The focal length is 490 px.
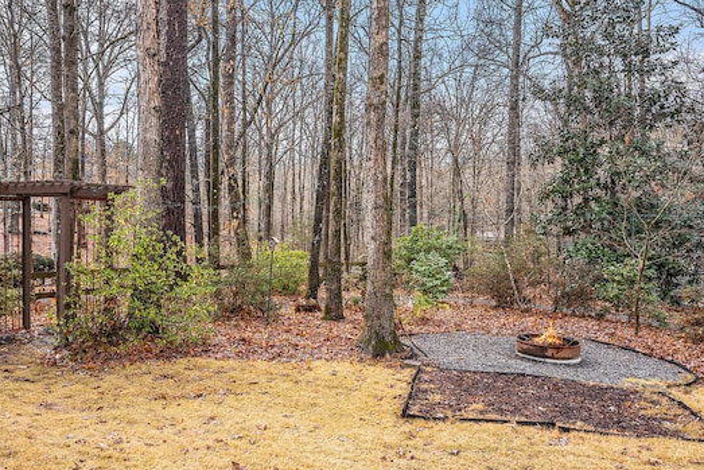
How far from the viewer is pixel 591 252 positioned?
1083cm

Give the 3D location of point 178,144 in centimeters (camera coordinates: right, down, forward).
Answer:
(-246, -128, 687)

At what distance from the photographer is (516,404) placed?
480 centimetres

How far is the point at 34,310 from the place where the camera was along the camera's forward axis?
29.0 feet

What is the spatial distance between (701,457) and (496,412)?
1519 millimetres

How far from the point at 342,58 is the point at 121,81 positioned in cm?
1231

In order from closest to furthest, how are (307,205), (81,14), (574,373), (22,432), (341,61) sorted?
(22,432), (574,373), (341,61), (81,14), (307,205)

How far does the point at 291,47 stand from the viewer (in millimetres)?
11011

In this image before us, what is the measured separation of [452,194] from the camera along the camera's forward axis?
1982 centimetres

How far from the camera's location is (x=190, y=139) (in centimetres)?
1331

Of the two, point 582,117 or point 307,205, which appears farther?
point 307,205

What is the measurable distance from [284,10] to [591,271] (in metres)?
9.07

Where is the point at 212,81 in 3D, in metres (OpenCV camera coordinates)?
(-2.97, -3.25, 10.26)

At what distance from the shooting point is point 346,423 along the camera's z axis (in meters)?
4.31

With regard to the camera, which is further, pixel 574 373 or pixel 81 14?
pixel 81 14

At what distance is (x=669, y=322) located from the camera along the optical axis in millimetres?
9546

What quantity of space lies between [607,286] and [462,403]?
6432 mm

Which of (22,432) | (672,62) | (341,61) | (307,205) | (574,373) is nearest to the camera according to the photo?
(22,432)

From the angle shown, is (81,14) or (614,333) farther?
(81,14)

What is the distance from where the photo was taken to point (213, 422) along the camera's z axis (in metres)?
4.15

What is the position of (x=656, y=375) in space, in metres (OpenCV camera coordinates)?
(3.68, 1.69, 6.07)

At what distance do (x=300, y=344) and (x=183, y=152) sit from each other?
10.6 feet

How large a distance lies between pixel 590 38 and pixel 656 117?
2.29 m
